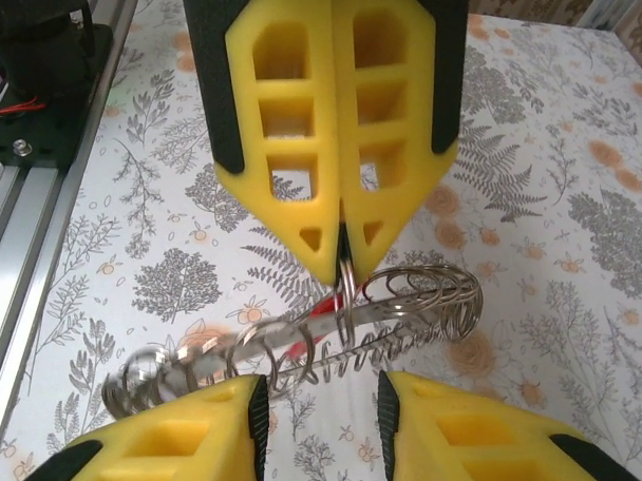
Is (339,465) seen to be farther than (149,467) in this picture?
Yes

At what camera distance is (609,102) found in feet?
1.76

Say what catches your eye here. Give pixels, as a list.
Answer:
- keyring (400, 310)

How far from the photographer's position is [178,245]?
0.33 metres

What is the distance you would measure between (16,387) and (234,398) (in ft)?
0.84

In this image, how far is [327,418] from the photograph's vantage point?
276 millimetres

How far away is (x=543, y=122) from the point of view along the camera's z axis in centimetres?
48.8

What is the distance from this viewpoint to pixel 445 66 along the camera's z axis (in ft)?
0.26

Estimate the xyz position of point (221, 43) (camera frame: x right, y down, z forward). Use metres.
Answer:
(-0.018, -0.036, 0.074)

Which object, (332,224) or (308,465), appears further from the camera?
(308,465)

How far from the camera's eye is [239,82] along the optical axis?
0.253ft

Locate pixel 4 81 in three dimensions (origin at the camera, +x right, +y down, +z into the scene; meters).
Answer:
(-0.305, -0.153, 0.390)

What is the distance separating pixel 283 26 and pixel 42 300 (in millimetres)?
295

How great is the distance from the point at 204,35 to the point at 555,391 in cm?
34.5

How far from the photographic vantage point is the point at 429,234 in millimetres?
371

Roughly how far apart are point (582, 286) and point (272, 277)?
27.6cm

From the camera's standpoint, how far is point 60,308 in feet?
0.93

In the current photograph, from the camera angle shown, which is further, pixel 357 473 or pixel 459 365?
pixel 459 365
